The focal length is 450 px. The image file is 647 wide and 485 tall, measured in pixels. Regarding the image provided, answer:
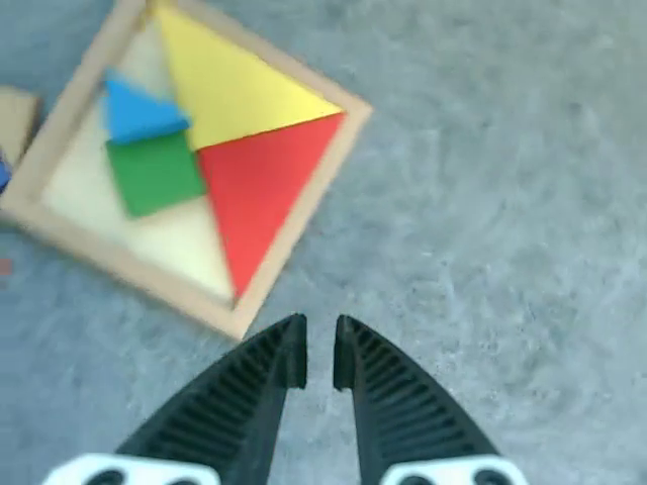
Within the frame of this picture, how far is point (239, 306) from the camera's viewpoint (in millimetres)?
202

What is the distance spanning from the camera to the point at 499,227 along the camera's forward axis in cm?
22.0

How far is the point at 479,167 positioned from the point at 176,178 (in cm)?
14.1

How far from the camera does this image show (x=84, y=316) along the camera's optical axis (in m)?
0.20

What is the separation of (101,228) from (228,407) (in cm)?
14.7

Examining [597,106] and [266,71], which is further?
[597,106]

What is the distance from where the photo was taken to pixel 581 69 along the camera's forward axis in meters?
0.23

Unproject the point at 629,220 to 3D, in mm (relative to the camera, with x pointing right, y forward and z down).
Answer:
(145, 226, -11)

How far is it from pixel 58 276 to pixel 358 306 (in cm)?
13.6

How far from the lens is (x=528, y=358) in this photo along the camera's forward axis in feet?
0.72

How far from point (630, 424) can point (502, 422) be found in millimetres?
64

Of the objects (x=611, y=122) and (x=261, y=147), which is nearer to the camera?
(x=261, y=147)

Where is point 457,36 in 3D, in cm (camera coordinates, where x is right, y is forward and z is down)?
(5.9, 22.3, -10.0)

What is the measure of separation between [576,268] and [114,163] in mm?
219

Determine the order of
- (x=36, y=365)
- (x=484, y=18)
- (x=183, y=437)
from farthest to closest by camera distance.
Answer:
(x=484, y=18) → (x=36, y=365) → (x=183, y=437)

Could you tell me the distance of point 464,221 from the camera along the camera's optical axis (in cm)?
21.9

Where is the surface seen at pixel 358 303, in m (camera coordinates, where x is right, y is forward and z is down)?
(0.011, 0.214, 0.029)

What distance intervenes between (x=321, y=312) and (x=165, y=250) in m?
0.08

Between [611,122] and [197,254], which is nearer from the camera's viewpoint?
[197,254]

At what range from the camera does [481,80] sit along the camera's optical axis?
0.22 meters

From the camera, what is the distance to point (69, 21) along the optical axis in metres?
0.21

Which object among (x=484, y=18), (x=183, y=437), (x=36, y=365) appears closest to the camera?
(x=183, y=437)

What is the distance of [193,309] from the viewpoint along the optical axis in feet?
0.66
